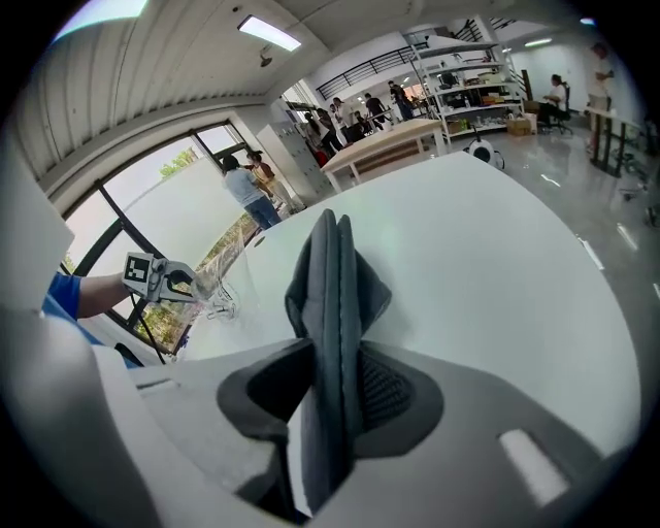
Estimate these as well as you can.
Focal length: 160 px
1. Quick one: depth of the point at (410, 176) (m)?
It's 0.309 m away.
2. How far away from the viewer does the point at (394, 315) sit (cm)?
Depth: 14.5 cm.
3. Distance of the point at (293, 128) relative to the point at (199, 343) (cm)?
About 401.6 cm, straight-line.
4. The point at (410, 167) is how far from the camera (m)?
Roughly 0.338 m from the viewpoint.
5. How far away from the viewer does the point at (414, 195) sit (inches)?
I'd say 10.2 in.
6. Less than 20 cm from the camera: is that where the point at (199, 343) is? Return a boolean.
False
